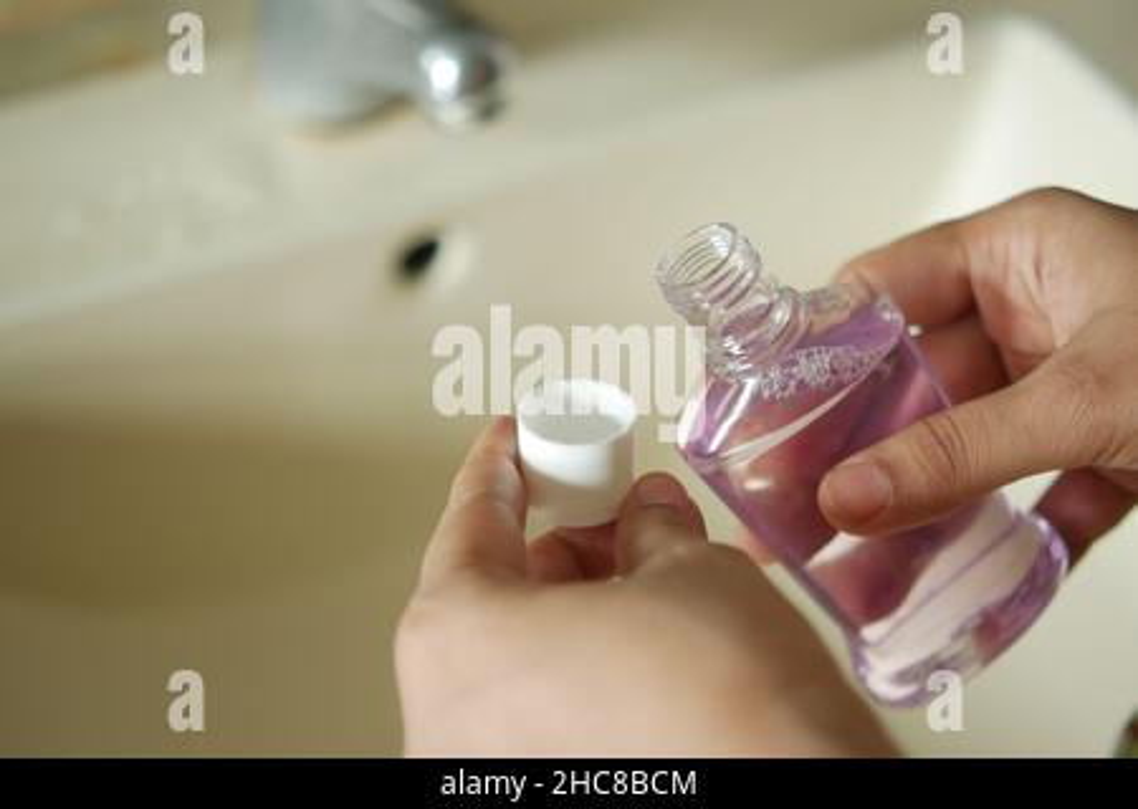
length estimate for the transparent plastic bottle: 120 mm
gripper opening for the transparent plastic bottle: 54 mm
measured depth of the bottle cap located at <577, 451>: 463 mm
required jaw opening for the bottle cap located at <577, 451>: 24 mm
